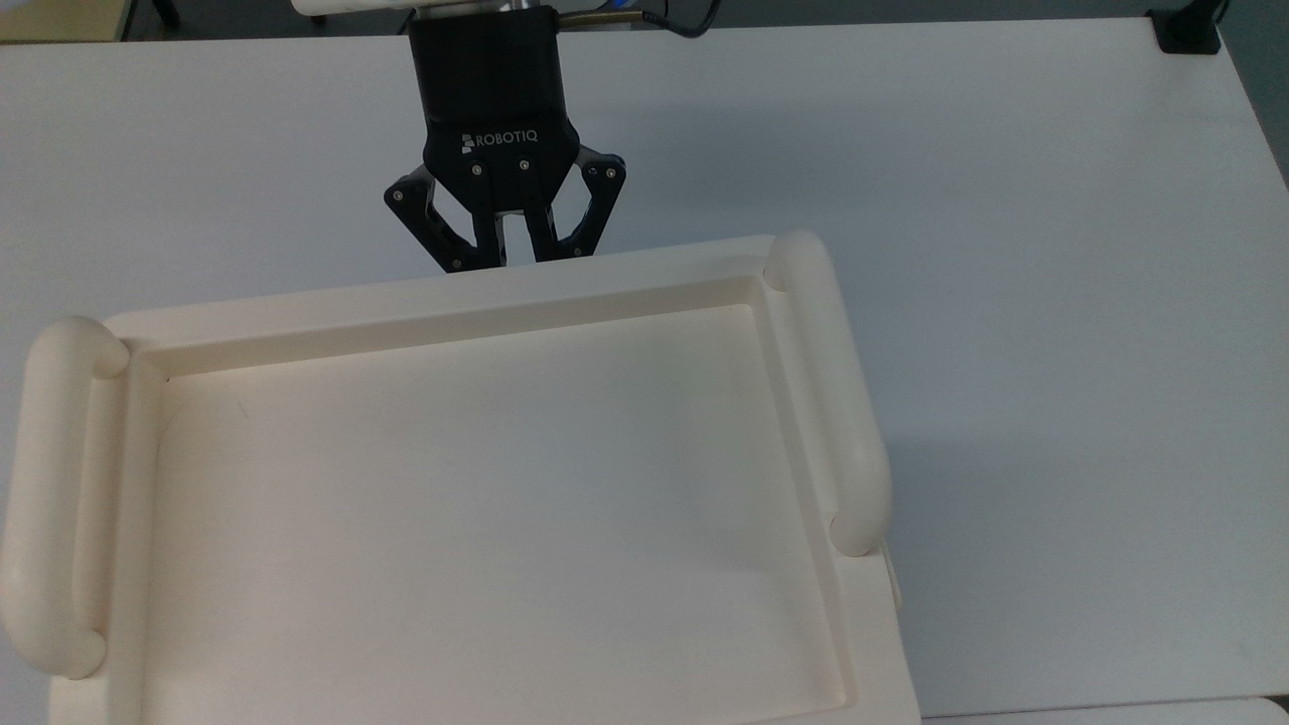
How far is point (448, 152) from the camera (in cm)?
47.8
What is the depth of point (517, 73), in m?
0.442
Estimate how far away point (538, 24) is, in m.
0.444
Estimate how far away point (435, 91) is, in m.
0.450
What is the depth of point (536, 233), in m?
0.493
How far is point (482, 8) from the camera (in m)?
0.433
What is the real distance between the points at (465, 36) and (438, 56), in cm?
1.8
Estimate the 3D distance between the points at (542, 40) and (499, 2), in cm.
2.7
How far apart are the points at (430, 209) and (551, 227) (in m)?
0.068
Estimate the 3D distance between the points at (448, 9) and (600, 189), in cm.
11.7
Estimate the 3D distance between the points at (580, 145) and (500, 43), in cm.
7.2
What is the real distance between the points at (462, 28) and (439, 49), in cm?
1.7
